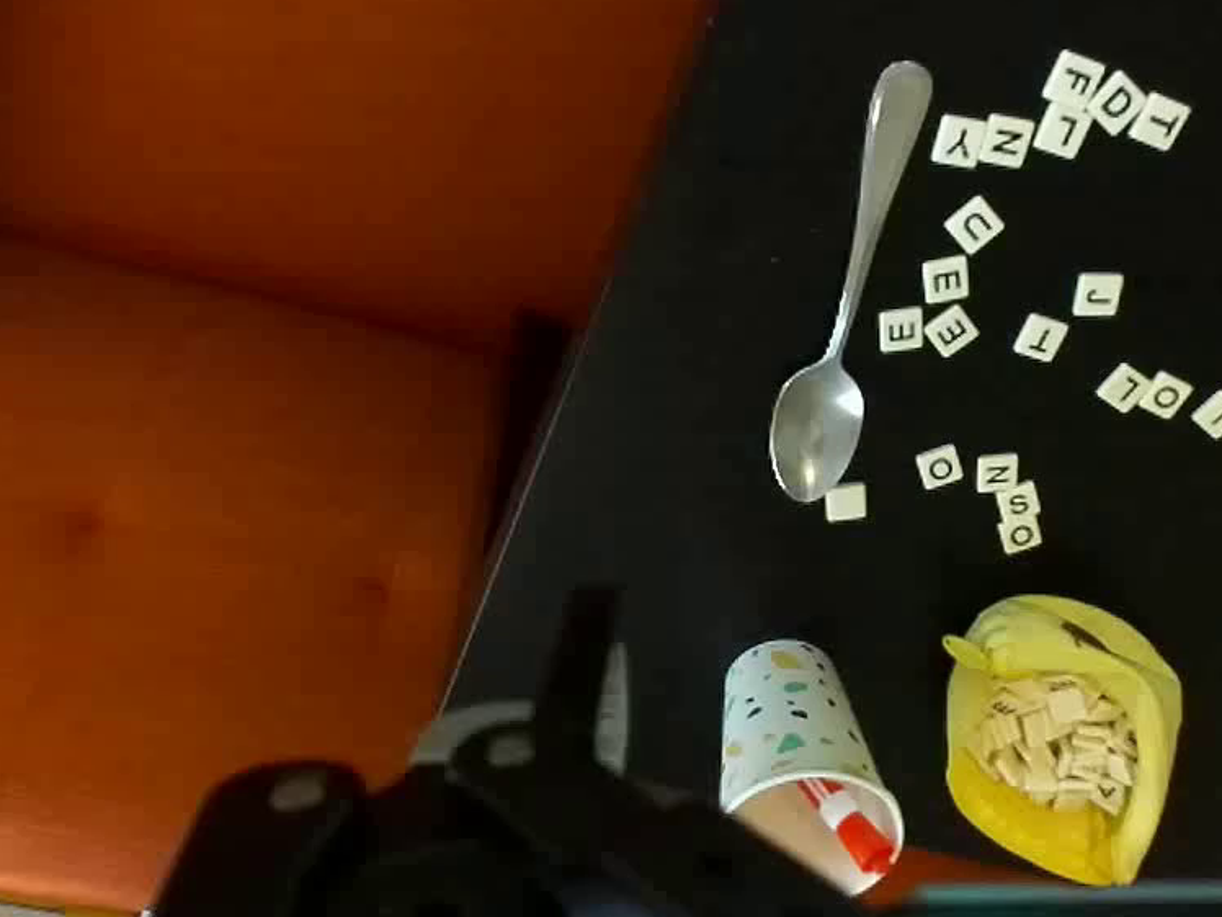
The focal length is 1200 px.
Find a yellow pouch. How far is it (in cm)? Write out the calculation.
Position in the image: (1026, 638)
Edge pixels: (948, 740), (1175, 740)
Span in pixels = 1175 - 948 = 227 px
True span ≈ 11.3 cm
Depth = focal length × true span / span in pixels = 1200 × 11.3 / 227 = 59.7 cm
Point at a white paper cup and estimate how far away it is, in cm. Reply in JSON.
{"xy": [788, 728], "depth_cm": 56.2}
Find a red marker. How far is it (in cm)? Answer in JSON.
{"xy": [830, 796], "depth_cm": 57.1}
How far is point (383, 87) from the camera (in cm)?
81.4
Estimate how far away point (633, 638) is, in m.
0.61
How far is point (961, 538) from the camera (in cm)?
59.8
